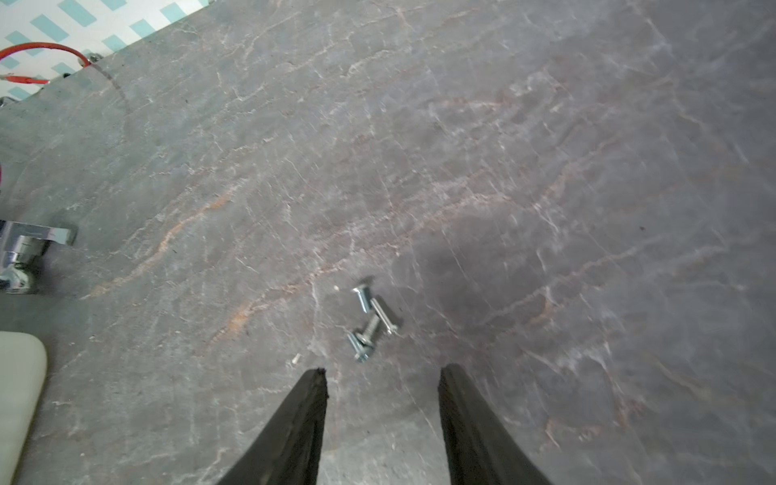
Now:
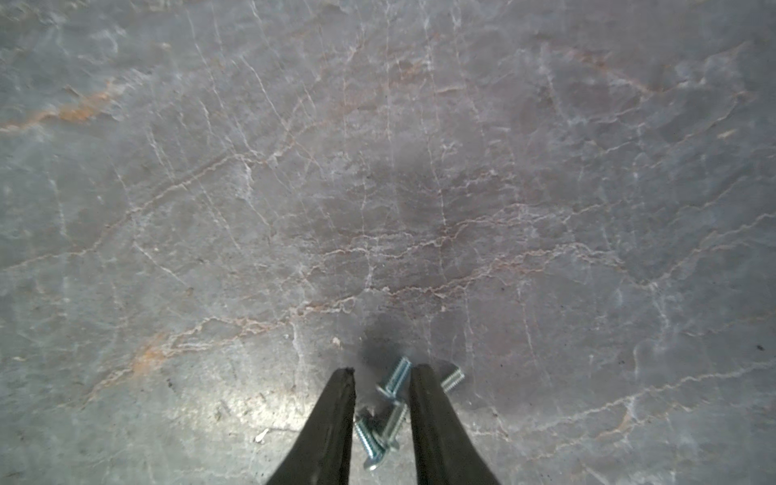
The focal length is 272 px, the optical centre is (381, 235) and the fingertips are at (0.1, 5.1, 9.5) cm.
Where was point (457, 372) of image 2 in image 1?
[413, 293]
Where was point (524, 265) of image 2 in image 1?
[443, 216]
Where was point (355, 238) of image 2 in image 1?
[342, 226]
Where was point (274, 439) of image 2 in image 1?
[302, 360]
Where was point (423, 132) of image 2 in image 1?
[373, 163]
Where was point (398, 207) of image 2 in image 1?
[364, 203]
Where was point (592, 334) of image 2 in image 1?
[501, 248]
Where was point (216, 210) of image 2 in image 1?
[273, 230]
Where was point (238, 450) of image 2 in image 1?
[282, 371]
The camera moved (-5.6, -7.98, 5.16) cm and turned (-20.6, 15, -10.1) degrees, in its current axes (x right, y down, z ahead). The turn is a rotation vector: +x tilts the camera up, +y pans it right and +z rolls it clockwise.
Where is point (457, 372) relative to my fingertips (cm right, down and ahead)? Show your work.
Same point in image 1: (413, 293)
Lens distortion: small
Without the rotation = (413, 293) rotated by (20.6, -15, 10.1) degrees = (339, 192)
Disparity in y = 192 − 372 = -180 px
Pixels from centre = 192 − 235 = -43 px
Depth = (focal length × move down − pixels from centre × move ahead) / disparity = (272 × (-7.98) − (-43) × 5.16) / (-180) = (-2170.56 − (-221.88)) / (-180) = -1948.68 / (-180) = 10.8 cm
Right of the camera ≈ 3.0 cm
Down from the camera ≈ 5.1 cm
Offset = (right, down, depth) − fingertips = (3.0, 5.1, 10.8) − (0.1, 5.1, 9.5) = (2.9, 0.0, 1.3) cm
Would the fingertips close on that exact spot? maybe
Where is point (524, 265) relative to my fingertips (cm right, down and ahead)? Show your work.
Same point in image 1: (443, 216)
Lens distortion: small
Without the rotation = (443, 216) rotated by (20.6, -15, 10.1) degrees = (384, 118)
Disparity in y = 118 − 265 = -147 px
Pixels from centre = 118 − 235 = -117 px
Depth = (focal length × move down − pixels from centre × move ahead) / disparity = (272 × (-7.98) − (-117) × 5.16) / (-147) = (-2170.56 − (-603.72)) / (-147) = -1566.84 / (-147) = 10.7 cm
Right of the camera = (x − centre x) × depth / focal length = (524 − 381) × 10.7 / 272 = 5.6 cm
Down from the camera = (y − centre y) × depth / focal length = (265 − 235) × 10.7 / 272 = 1.2 cm
Offset = (right, down, depth) − fingertips = (5.6, 1.2, 10.7) − (0.1, 5.1, 9.5) = (5.5, -3.9, 1.2) cm
Would the fingertips close on that exact spot? no
